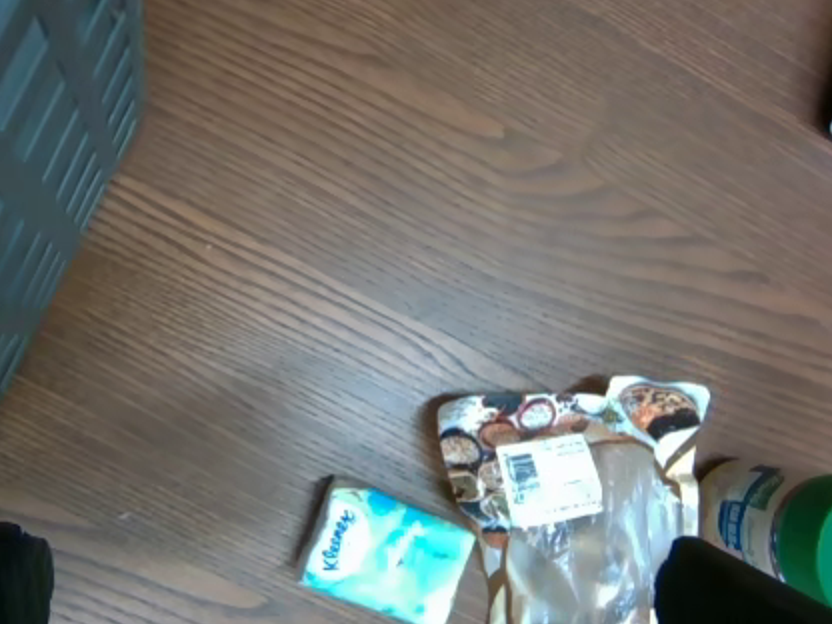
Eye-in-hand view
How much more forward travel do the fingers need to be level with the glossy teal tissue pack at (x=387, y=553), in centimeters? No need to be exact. 16 centimeters from the fingertips.
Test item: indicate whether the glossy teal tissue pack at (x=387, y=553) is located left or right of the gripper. I'd say right.
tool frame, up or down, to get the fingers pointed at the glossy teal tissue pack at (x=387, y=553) It's down.
